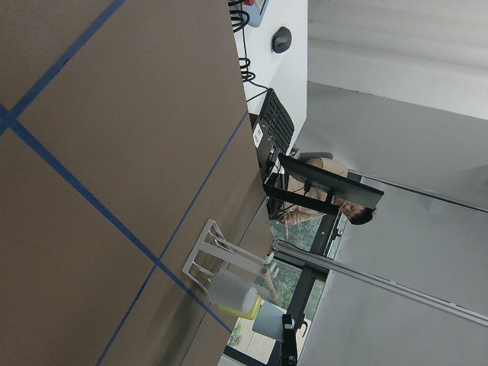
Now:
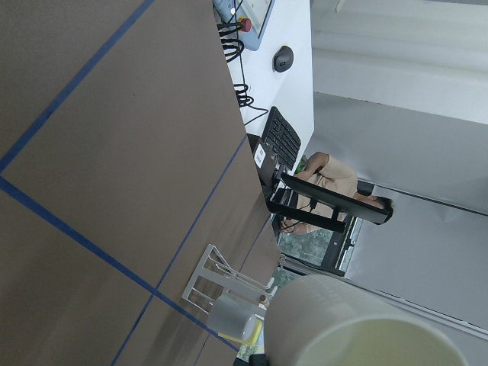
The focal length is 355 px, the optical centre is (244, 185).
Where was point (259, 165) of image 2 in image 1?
[257, 146]
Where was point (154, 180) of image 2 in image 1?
[162, 145]
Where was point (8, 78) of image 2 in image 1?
[29, 15]
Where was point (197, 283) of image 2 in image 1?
[197, 257]
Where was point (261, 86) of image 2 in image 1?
[261, 65]
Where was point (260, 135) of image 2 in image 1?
[258, 115]
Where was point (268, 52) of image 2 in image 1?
[267, 31]
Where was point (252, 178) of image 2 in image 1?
[251, 156]
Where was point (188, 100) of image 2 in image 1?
[197, 66]
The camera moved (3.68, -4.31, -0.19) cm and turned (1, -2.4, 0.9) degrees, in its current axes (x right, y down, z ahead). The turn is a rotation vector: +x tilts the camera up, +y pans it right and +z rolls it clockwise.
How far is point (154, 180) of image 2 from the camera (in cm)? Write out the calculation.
Match in image 1: (162, 145)
Lens distortion: small
With the camera's turn undone = (162, 145) rotated by (-1, 2.4, -0.9) degrees = (177, 153)
Parallax in y = 153 - 180 = -27 px
Pixels from centre = 153 - 185 = -32 px
Depth = (focal length * move down - pixels from centre * move ahead) / parallax = (355 * (-4.31) - (-32) * (-0.19)) / (-27) = (-1530.05 - 6.08) / (-27) = -1536.13 / (-27) = 56.9 cm
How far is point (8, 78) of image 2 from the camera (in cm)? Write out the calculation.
Match in image 1: (29, 15)
Lens distortion: small
With the camera's turn undone = (29, 15) rotated by (-1, 2.4, -0.9) degrees = (48, 30)
Parallax in y = 30 - 78 = -48 px
Pixels from centre = 30 - 185 = -155 px
Depth = (focal length * move down - pixels from centre * move ahead) / parallax = (355 * (-4.31) - (-155) * (-0.19)) / (-48) = (-1530.05 - 29.45) / (-48) = -1559.5 / (-48) = 32.5 cm
